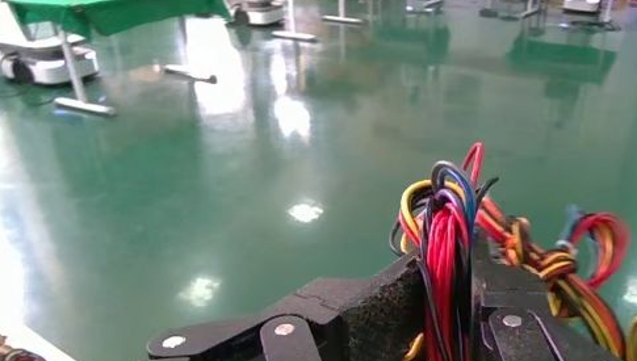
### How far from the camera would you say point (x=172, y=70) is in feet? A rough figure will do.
15 feet

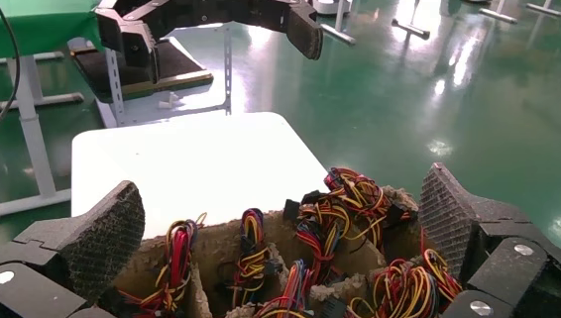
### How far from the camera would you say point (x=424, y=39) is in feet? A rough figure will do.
14 feet

